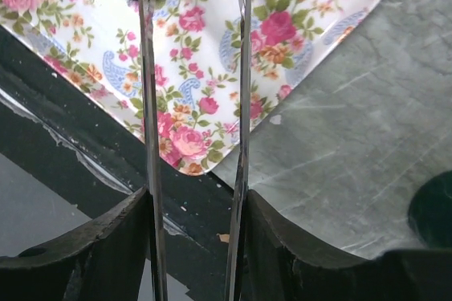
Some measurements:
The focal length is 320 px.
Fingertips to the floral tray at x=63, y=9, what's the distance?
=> 0.196 metres from the fingertips.
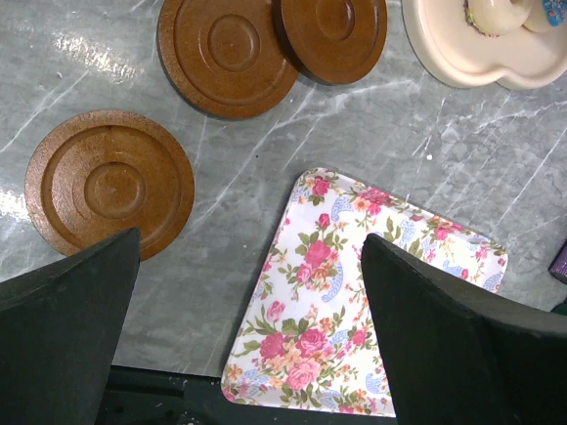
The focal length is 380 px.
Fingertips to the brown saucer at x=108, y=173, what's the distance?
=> 0.155 metres from the fingertips.
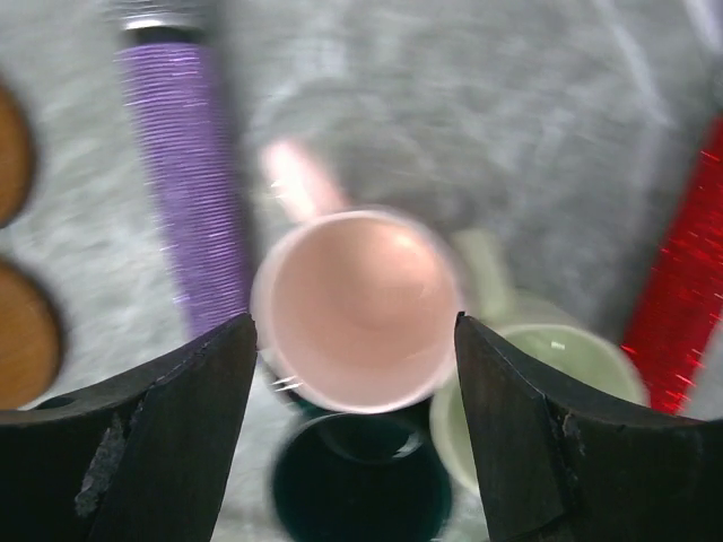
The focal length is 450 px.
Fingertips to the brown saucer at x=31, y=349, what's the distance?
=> 0.264 metres from the fingertips.
